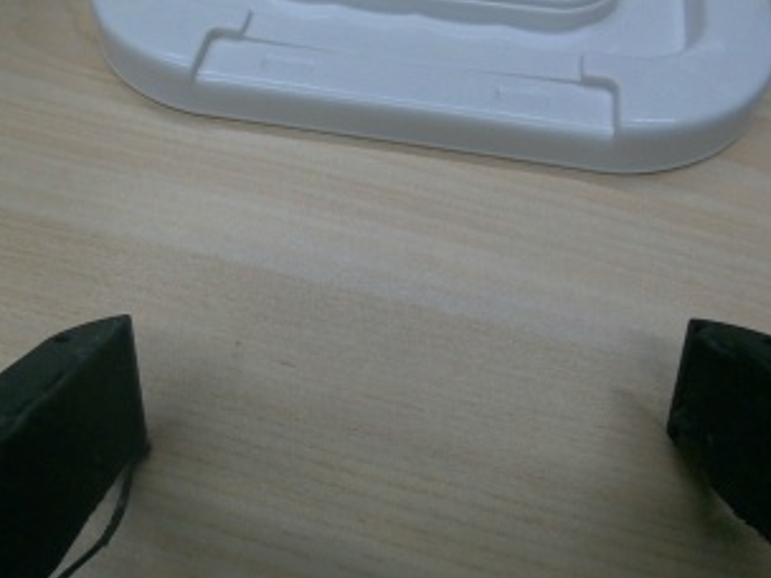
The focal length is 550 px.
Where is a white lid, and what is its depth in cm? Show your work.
Pixel: (429, 59)
Endpoints: (128, 83), (769, 83)
Apparent span = 769 − 128 = 641 px
Actual span ≈ 14.7 cm
Distance = focal length × actual span / apparent span = 550 × 14.7 / 641 = 12.6 cm
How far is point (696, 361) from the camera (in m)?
0.077
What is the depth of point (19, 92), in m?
0.137
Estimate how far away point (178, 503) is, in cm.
9.1
